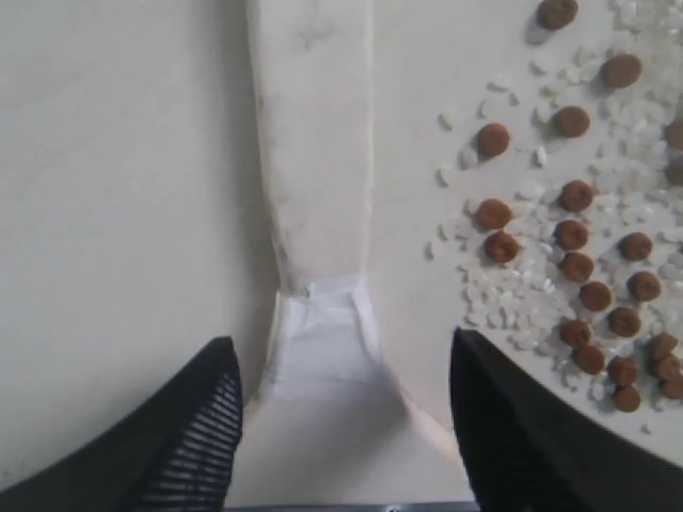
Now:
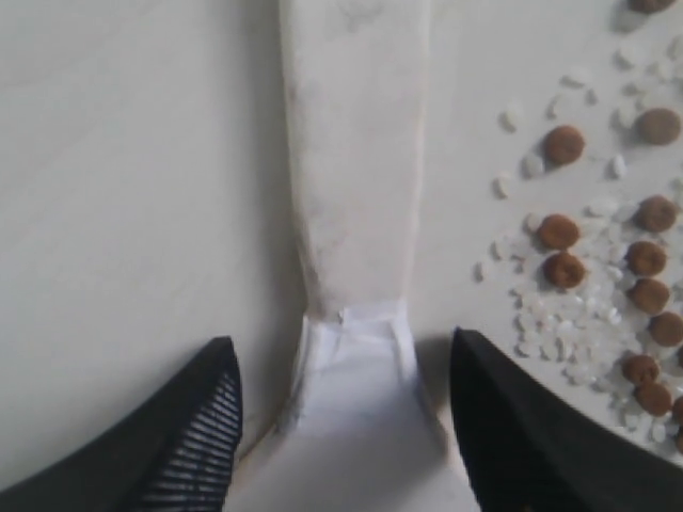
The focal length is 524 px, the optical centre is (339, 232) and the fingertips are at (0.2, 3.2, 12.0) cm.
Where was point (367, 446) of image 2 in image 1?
[337, 408]
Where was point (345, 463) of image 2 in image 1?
[318, 425]
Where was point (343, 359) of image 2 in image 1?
[311, 328]
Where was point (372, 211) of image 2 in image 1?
[332, 198]
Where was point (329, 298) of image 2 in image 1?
[297, 274]
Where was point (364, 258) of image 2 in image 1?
[326, 238]
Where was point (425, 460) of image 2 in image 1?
[389, 420]
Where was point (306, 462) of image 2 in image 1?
[284, 425]
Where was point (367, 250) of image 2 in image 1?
[328, 231]
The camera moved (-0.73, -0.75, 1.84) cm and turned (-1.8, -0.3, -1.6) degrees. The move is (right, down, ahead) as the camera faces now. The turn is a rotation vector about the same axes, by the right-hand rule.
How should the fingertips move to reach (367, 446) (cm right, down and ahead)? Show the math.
In image 1: (337, 408)
Lens distortion: small
Corrected for the turn = (337, 408) rotated by (1.8, 0.3, 1.6) degrees = (335, 390)
Disparity in y = 390 - 446 = -56 px
Pixels from centre = 390 - 232 = 158 px
Depth = (focal length * move down - pixels from centre * move ahead) / disparity = (524 * (-0.75) - 158 * 1.84) / (-56) = (-393 - 290.72) / (-56) = -683.72 / (-56) = 12.2 cm
Right of the camera = (x - centre x) * depth / focal length = (367 - 339) * 12.2 / 524 = 0.7 cm
Down from the camera = (y - centre y) * depth / focal length = (446 - 232) * 12.2 / 524 = 5.0 cm
Offset = (right, down, depth) - fingertips = (0.7, 5.0, 12.2) - (0.2, 3.2, 12.0) = (0.5, 1.8, 0.2) cm
If I closed now, would that point be between the fingertips? maybe
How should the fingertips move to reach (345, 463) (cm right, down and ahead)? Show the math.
In image 1: (318, 425)
Lens distortion: small
Corrected for the turn = (318, 425) rotated by (1.8, 0.3, 1.6) degrees = (316, 406)
Disparity in y = 406 - 463 = -57 px
Pixels from centre = 406 - 232 = 174 px
Depth = (focal length * move down - pixels from centre * move ahead) / disparity = (524 * (-0.75) - 174 * 1.84) / (-57) = (-393 - 320.16) / (-57) = -713.16 / (-57) = 12.5 cm
Right of the camera = (x - centre x) * depth / focal length = (345 - 339) * 12.5 / 524 = 0.1 cm
Down from the camera = (y - centre y) * depth / focal length = (463 - 232) * 12.5 / 524 = 5.5 cm
Offset = (right, down, depth) - fingertips = (0.1, 5.5, 12.5) - (0.2, 3.2, 12.0) = (-0.1, 2.3, 0.5) cm
If I closed now, would that point be between the fingertips? no
